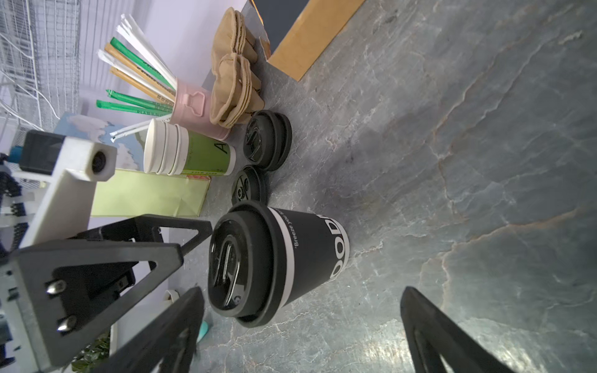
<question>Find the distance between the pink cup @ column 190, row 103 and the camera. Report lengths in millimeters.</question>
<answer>The pink cup @ column 190, row 103 sits about 403 millimeters away.</answer>
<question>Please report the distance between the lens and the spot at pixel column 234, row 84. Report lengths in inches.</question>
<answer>Looks like 12.5 inches.</answer>
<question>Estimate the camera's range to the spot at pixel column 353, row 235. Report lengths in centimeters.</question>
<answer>Maybe 22.6 centimeters.</answer>
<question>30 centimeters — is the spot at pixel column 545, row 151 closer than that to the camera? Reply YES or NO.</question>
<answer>YES</answer>
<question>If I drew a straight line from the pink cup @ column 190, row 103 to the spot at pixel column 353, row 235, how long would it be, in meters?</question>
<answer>Just about 0.376 meters.</answer>
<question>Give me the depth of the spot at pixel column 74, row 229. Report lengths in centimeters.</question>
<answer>It's about 18.3 centimeters away.</answer>
